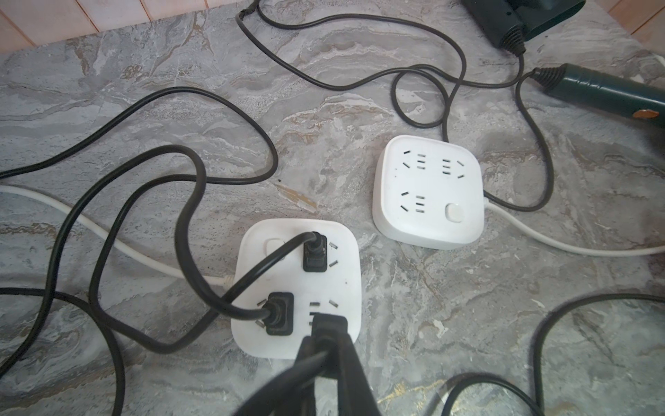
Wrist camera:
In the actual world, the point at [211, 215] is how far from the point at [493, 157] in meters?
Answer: 0.304
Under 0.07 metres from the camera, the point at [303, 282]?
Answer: nope
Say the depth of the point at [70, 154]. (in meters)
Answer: 0.208
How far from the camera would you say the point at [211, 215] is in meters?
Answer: 0.216
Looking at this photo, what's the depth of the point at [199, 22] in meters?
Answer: 0.290
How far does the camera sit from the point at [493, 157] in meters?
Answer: 0.263
